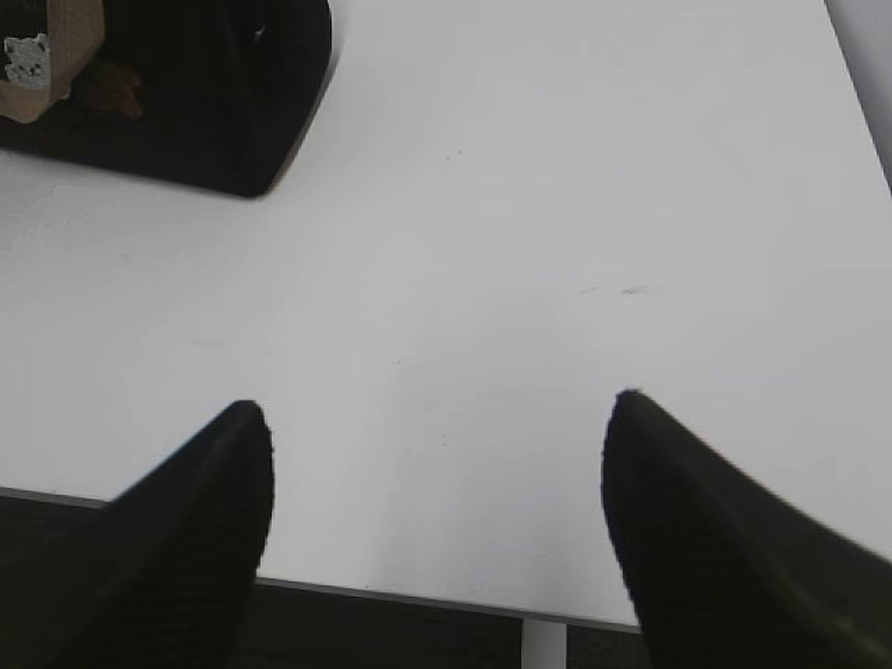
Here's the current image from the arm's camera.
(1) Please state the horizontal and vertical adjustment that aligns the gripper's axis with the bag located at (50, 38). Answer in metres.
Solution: left by 0.196 metres, then up by 0.054 metres
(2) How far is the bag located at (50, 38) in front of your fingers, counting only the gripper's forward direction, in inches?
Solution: 11.3 inches
